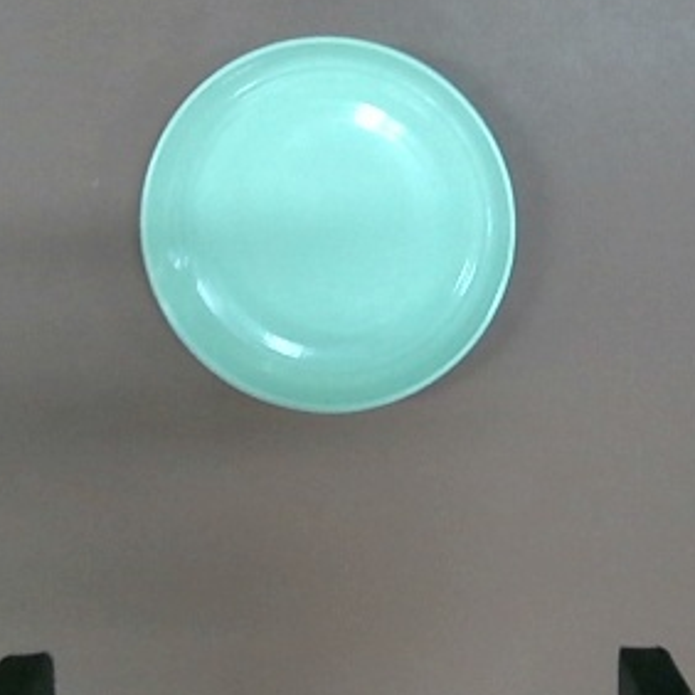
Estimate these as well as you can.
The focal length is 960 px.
The pale mint green plate has a width of 196 millimeters.
In camera coordinates, the pale mint green plate has a depth of 516 millimeters.
